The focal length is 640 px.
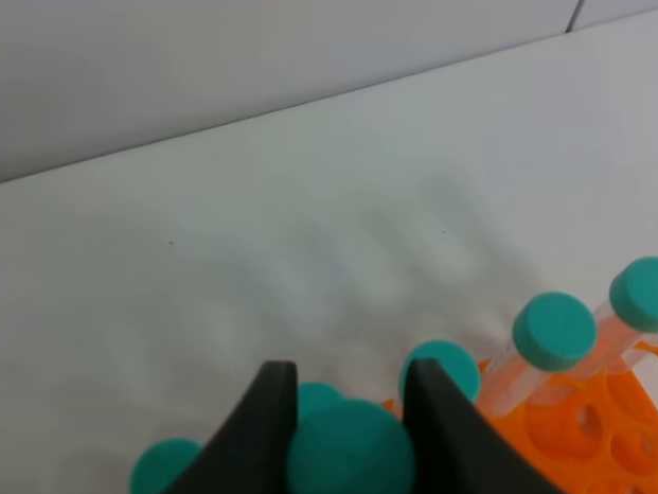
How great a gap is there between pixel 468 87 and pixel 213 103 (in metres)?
0.164

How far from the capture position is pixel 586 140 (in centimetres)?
40.6

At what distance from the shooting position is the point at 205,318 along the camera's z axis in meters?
0.315

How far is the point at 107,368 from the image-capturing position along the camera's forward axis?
297mm

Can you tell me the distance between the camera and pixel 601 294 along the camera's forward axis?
1.142ft

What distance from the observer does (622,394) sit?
0.266 m

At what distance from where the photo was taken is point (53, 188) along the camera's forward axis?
0.343 meters

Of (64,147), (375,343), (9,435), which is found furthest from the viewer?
(64,147)

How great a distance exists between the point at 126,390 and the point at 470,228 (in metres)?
0.200

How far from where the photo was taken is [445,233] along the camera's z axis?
0.359 m

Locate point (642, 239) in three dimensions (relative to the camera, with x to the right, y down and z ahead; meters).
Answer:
(0.180, -0.005, 0.370)

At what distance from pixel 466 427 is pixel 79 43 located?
0.970ft

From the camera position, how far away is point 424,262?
348 mm

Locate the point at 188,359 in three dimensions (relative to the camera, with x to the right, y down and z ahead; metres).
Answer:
(-0.066, 0.053, 0.304)

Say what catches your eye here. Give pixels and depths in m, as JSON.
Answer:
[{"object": "test tube", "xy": [351, 458], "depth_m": 0.102}]

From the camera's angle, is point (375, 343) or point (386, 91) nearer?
point (375, 343)

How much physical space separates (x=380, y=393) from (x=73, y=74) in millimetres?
223

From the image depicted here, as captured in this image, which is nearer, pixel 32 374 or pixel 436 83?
pixel 32 374
